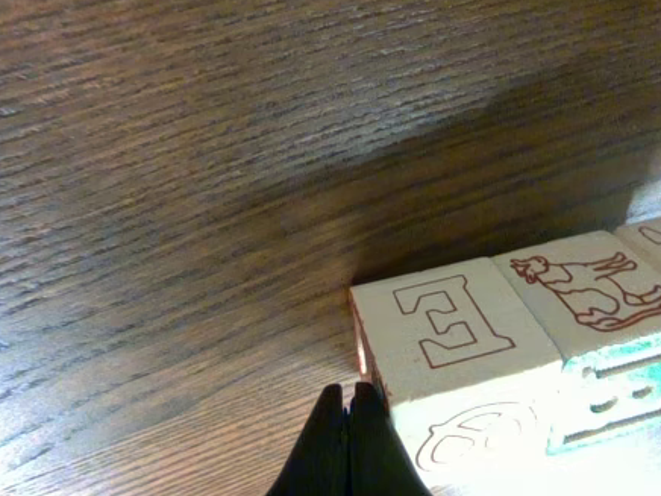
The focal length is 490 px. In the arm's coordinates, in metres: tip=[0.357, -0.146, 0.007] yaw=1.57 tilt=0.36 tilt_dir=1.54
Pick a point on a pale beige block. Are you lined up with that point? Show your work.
Pale beige block: pixel (460, 355)
Where the gripper would land: (323, 353)
Gap right in the image ~ 0.016 m
Gap up in the image ~ 0.017 m
Image right, in the arm's axes = (cos(yaw), sin(yaw)) = (cos(1.57), sin(1.57)) = (0.001, 1.000)
Image up, in the arm's axes = (-sin(yaw), cos(yaw)) = (-1.000, 0.001)
Move = gap right * image right + gap up * image up = 0.016 * (0.001, 1.000) + 0.017 * (-1.000, 0.001) = (-0.017, 0.016) m
Goal = tip + move = (0.357, -0.146) + (-0.017, 0.016) = (0.340, -0.130) m
Distance to move = sqrt((-0.017)**2 + 0.016**2) = 0.023 m
Lined up (within 0.02 m)? 0.023 >= 0.02, so no
